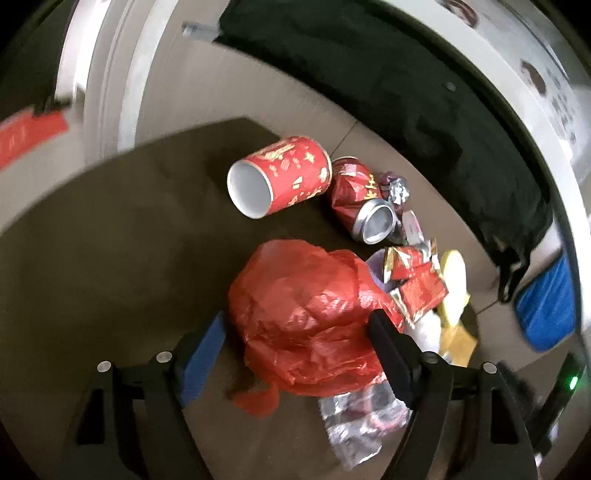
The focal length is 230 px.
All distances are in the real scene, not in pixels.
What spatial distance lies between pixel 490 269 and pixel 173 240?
0.48 meters

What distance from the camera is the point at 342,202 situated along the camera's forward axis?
0.23 meters

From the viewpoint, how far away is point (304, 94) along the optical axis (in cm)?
28.1

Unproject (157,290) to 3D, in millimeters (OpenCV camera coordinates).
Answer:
(-84, 25, 117)

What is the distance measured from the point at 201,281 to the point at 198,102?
0.39 m

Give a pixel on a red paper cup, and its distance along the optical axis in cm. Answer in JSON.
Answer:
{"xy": [281, 175], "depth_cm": 16.5}

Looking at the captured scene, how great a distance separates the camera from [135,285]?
0.361ft

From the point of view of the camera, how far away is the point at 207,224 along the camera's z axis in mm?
164

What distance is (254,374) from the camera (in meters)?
0.12

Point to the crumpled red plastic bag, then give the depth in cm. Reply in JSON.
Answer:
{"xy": [307, 314], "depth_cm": 9.9}

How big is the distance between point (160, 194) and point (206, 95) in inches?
11.91

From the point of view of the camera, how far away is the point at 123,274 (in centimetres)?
10.9

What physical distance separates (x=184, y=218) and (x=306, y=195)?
0.347 feet

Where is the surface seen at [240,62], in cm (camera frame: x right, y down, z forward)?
(-9.4, -31.2, 27.5)

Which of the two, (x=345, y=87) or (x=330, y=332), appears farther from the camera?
(x=345, y=87)

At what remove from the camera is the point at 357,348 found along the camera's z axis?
0.10 metres

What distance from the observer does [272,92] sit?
0.29 meters

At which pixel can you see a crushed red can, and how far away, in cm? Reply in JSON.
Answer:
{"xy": [364, 201], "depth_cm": 22.5}

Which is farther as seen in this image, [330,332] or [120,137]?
[120,137]

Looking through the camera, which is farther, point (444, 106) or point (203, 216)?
point (444, 106)
